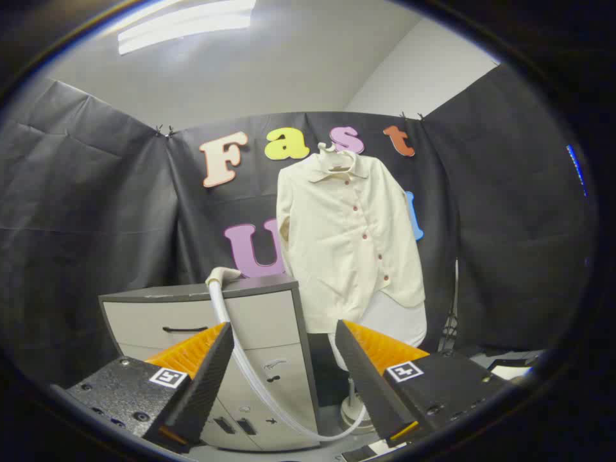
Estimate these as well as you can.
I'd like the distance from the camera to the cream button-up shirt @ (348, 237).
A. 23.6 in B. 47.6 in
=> A
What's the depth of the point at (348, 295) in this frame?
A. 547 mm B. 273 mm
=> A
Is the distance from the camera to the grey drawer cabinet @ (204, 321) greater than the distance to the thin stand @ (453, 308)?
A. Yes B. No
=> B
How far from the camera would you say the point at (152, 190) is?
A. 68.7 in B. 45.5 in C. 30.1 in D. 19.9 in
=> C
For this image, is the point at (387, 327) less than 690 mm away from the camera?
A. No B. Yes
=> B
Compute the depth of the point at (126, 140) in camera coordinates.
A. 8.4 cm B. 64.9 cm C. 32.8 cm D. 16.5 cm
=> B
